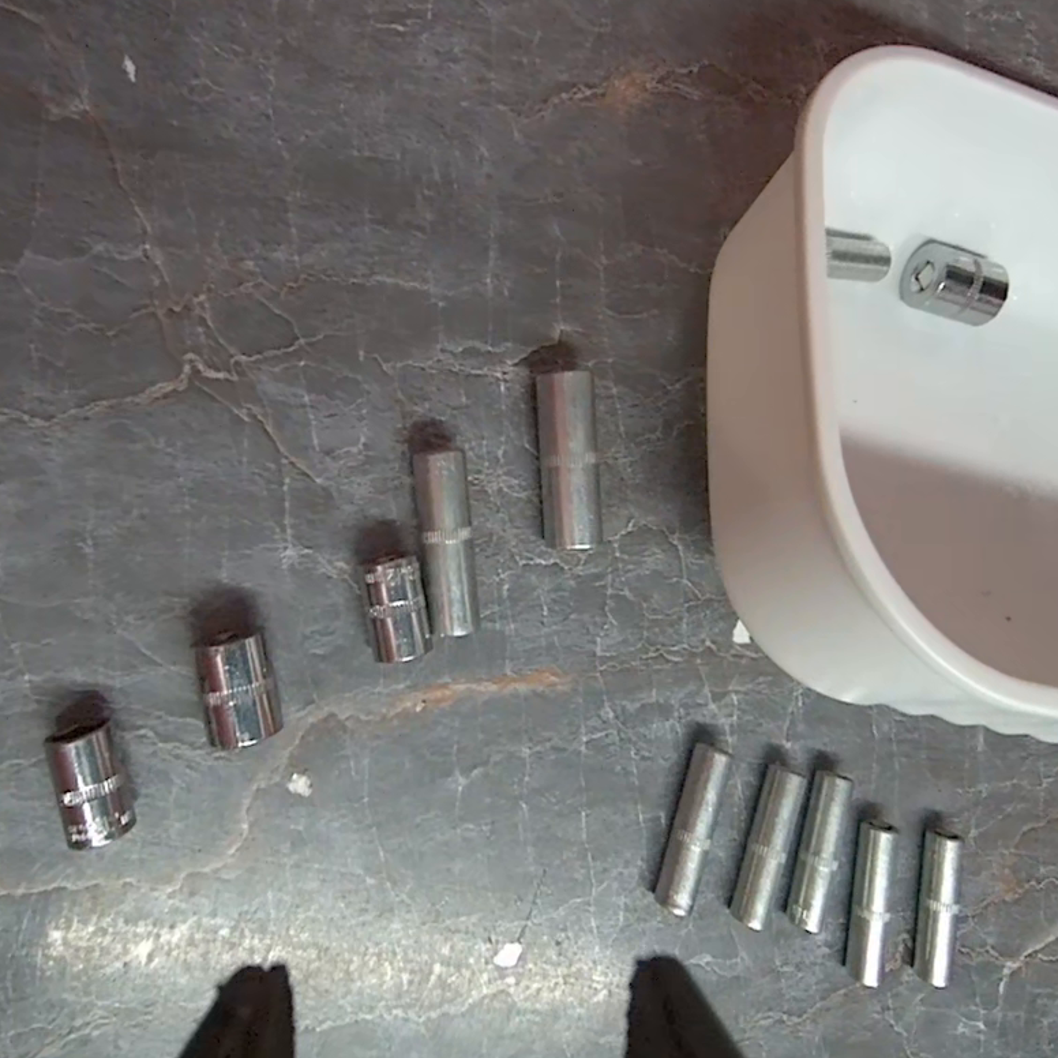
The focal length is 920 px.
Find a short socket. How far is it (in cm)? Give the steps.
Location: (242, 711)
Opposite edges: (229, 635), (247, 745)
Span in the image = sqrt((247 - 229)**2 + (745 - 635)**2) = 111 px
Real span ~ 2.7 cm
Depth = focal length * real span / span in the image = 920 * 2.7 / 111 = 22.4 cm
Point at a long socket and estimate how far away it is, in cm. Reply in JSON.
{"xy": [697, 813], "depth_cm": 27.7}
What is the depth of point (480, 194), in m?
0.265
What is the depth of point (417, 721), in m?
0.261
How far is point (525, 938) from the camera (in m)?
0.271
